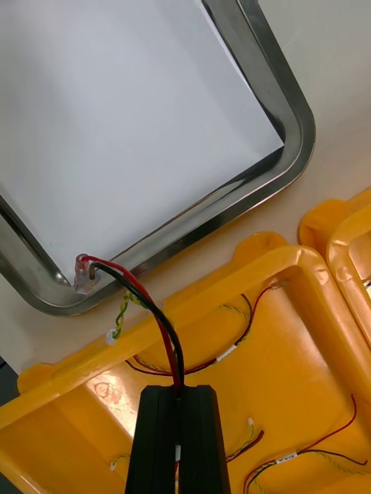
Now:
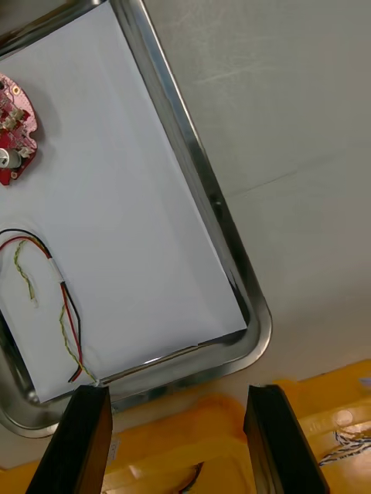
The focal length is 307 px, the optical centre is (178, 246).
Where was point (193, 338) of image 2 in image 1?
[226, 174]
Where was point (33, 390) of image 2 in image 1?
[60, 272]
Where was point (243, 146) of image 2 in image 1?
out of view
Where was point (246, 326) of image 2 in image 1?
[282, 144]
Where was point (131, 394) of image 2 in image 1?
[170, 242]
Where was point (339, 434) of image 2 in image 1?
out of view
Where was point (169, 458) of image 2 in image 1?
[231, 284]
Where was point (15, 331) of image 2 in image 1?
[23, 211]
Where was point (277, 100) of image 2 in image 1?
out of view
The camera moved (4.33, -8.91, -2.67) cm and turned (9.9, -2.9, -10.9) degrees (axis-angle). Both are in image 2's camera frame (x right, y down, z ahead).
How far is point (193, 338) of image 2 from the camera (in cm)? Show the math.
Match in image 1: (226, 174)
Lens distortion: small
Corrected for the turn = (226, 174) rotated by (-9.9, 2.9, 10.9) degrees = (248, 239)
Shift in y = 239 - 338 = -99 px
Pixels from centre = 239 - 246 = -7 px
Depth = (focal length · move down - pixels from centre · move ahead) / shift = (307 · (-8.91) - (-7) · (-2.67)) / (-99) = (-2735.37 - 18.69) / (-99) = -2754.06 / (-99) = 27.8 cm
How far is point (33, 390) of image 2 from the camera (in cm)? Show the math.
Match in image 1: (60, 272)
Lens distortion: small
Corrected for the turn = (60, 272) rotated by (-9.9, 2.9, 10.9) degrees = (67, 304)
Shift in y = 304 - 390 = -86 px
Pixels from centre = 304 - 246 = 58 px
Depth = (focal length · move down - pixels from centre · move ahead) / shift = (307 · (-8.91) - 58 · (-2.67)) / (-86) = (-2735.37 - (-154.86)) / (-86) = -2580.51 / (-86) = 30.0 cm
